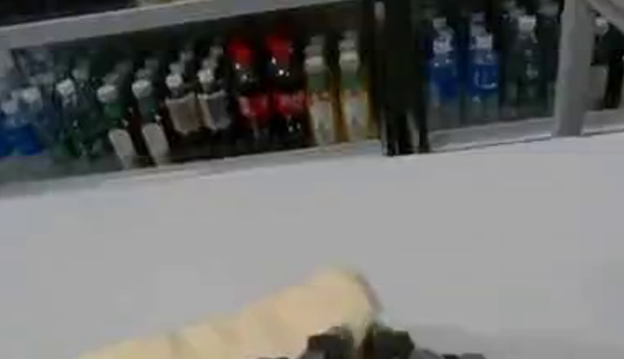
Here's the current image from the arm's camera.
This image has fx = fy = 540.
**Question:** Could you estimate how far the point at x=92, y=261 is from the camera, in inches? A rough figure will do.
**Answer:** 12 inches

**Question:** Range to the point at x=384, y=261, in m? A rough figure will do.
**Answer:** 0.26 metres

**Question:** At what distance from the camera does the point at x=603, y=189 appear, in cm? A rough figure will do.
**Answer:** 29 centimetres

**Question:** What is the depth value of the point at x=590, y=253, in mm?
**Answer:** 249 millimetres

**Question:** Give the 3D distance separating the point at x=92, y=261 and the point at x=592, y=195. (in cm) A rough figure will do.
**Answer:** 27 centimetres

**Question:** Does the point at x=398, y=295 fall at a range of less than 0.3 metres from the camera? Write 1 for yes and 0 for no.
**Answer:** 1

